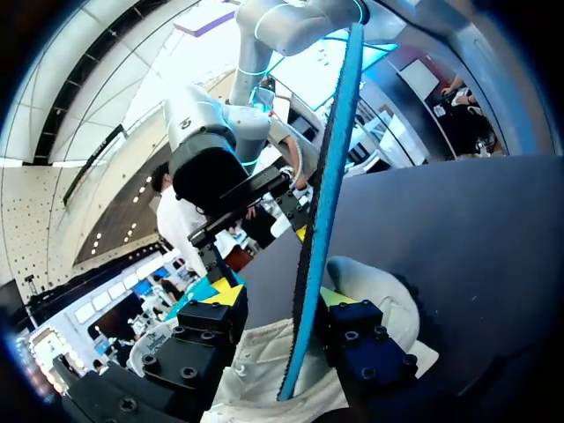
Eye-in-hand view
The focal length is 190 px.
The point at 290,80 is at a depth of 113.8 centimetres.
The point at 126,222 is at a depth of 559.5 centimetres.
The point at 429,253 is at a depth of 17.4 centimetres.
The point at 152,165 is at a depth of 493.5 centimetres.
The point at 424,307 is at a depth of 12.8 centimetres.
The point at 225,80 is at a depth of 433.3 centimetres.
